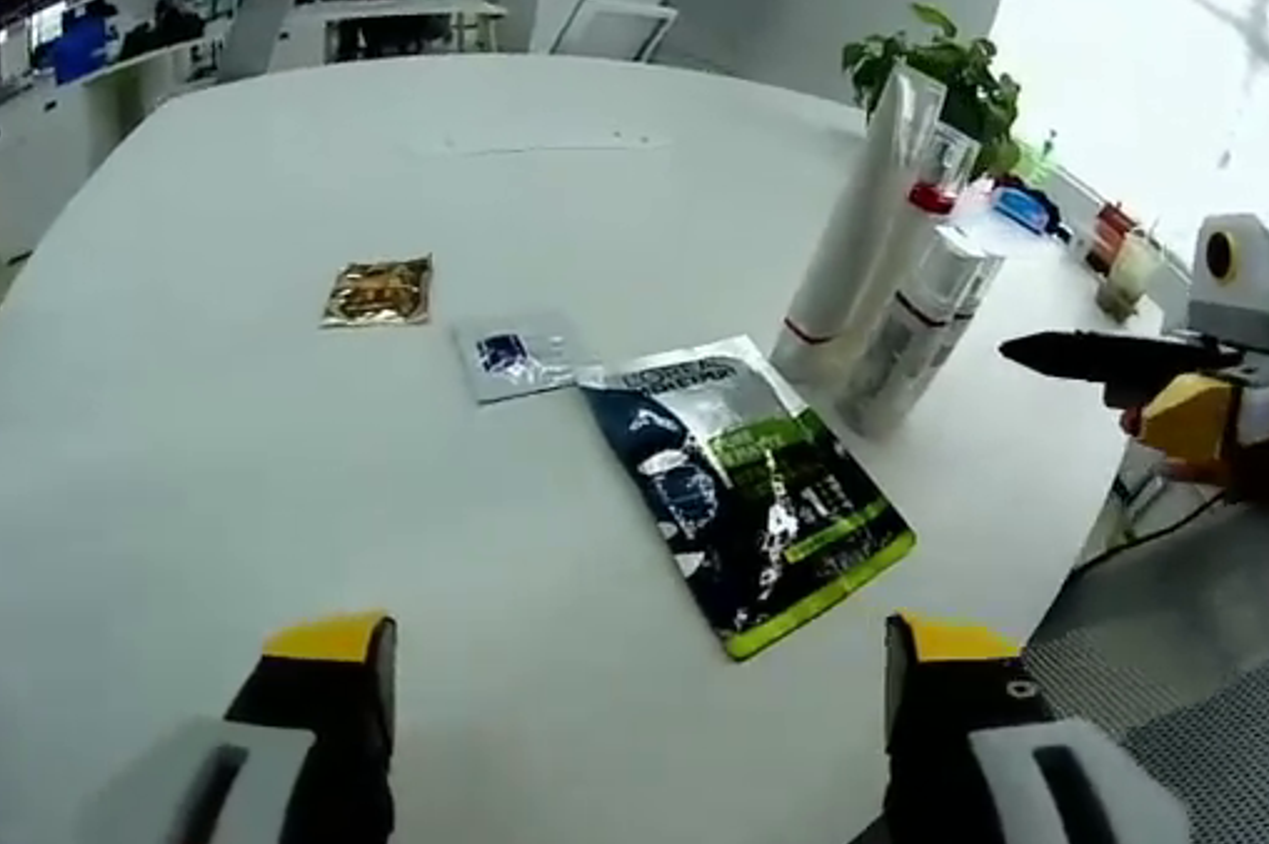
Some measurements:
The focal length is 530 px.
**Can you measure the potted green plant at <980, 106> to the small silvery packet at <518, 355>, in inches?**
35.8

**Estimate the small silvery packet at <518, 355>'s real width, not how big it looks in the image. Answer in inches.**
2.4

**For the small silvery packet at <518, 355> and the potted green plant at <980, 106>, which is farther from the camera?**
potted green plant

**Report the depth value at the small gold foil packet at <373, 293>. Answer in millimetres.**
287

